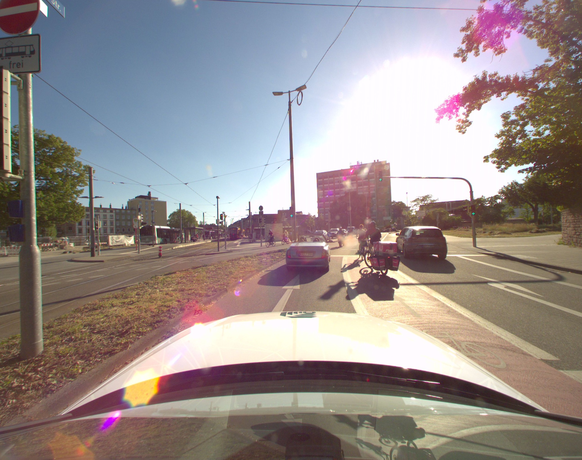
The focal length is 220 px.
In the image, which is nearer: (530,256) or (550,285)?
(550,285)

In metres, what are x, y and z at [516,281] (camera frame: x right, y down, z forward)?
(6.22, 1.46, 6.12)

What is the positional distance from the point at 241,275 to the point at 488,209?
313ft

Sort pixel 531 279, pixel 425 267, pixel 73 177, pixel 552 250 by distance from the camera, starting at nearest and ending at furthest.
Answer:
pixel 531 279, pixel 425 267, pixel 552 250, pixel 73 177

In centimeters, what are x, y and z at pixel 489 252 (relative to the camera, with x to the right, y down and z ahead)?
(1116, 132, 1248)

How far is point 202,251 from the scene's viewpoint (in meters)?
20.5

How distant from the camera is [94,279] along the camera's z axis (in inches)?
323

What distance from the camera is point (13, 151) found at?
228 centimetres

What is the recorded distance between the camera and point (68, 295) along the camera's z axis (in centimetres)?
609

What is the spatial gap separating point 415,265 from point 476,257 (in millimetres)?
4645

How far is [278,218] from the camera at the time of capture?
7279cm

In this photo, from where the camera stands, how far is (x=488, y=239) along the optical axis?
68.9ft

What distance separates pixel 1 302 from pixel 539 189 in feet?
79.0

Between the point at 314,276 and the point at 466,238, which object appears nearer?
the point at 314,276

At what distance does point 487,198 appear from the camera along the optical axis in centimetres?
7771

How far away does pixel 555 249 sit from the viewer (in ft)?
39.2

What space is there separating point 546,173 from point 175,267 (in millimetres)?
20566

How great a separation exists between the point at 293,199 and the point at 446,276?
37.0 ft

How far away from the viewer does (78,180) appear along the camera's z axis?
144 feet

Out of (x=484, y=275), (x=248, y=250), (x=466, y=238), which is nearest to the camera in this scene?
(x=484, y=275)

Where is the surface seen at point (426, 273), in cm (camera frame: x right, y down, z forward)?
(452, 151, 746)

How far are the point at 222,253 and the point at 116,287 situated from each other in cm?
1019

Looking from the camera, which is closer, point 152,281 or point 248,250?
point 152,281
